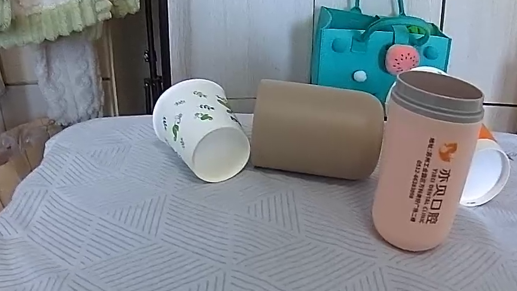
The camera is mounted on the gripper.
Which word wrongly describes where the tan cup located at (x=316, y=129) is relative to the white leaf-print paper cup located at (x=201, y=129), left or right?
a: left
b: right
a
To set a cup at the far left of the pair in the image, next to which object should it go, the tan cup located at (x=316, y=129) or the orange paper cup located at (x=487, y=176)?
a: the tan cup
b: the orange paper cup
a
To move the white leaf-print paper cup located at (x=201, y=129) onto the spot of the orange paper cup located at (x=487, y=176) by the shortest path, which way does it go in the image, right or left?
a: left
b: right
b
Which has less clearance from the photo's bottom edge, the white leaf-print paper cup located at (x=201, y=129) or the orange paper cup located at (x=487, y=176)?
a: the white leaf-print paper cup
b: the orange paper cup
b
